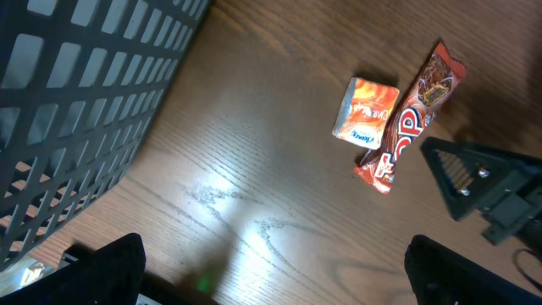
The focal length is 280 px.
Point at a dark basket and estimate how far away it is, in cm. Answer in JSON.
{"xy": [93, 52], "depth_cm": 16.4}
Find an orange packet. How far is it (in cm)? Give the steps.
Pixel: (369, 98)
Opposite edges: (354, 143), (375, 83)
Size in the image = √((375 - 354)² + (143 - 83)²) = 64 px
True size ≈ 7.1 cm
Depth = focal length · true size / size in the image = 280 · 7.1 / 64 = 31.1 cm
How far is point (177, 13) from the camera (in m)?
0.246
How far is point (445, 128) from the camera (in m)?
0.341
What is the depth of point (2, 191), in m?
0.152
